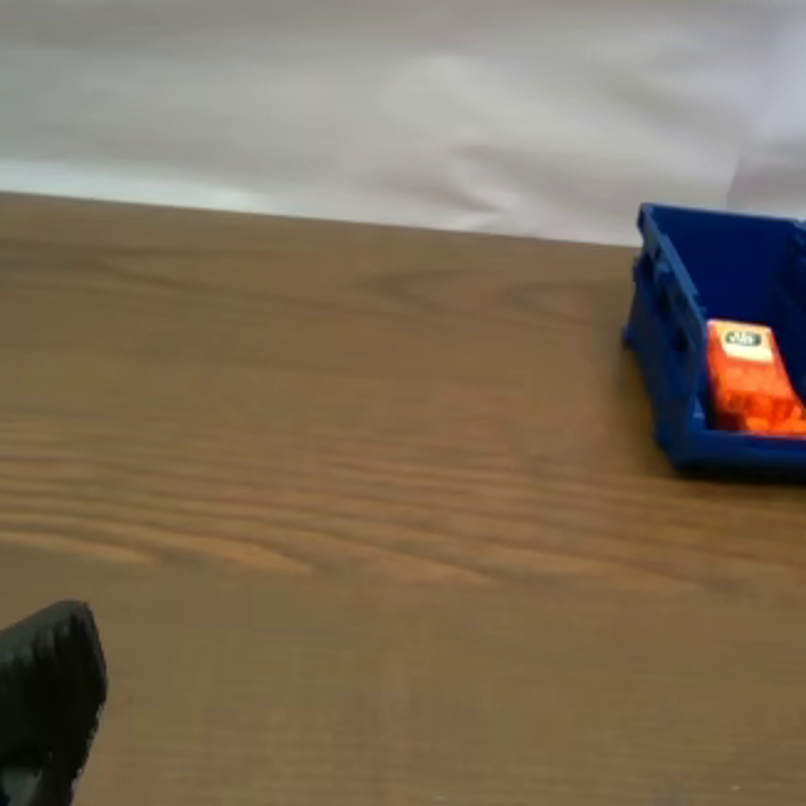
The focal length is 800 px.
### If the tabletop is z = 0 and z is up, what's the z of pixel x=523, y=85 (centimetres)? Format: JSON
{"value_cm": 11.5}

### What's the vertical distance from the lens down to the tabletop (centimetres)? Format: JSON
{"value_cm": 24.8}

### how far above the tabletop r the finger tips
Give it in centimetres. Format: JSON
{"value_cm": 16.6}

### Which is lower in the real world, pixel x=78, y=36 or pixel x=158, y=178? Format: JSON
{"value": "pixel x=158, y=178"}

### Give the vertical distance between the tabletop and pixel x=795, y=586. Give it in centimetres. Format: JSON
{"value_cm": 0.0}

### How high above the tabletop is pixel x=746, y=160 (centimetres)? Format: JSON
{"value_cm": 7.9}

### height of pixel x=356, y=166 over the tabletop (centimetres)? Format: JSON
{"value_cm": 4.4}

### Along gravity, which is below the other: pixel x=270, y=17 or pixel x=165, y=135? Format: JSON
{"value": "pixel x=165, y=135"}

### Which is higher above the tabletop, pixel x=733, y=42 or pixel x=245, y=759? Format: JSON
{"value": "pixel x=733, y=42"}

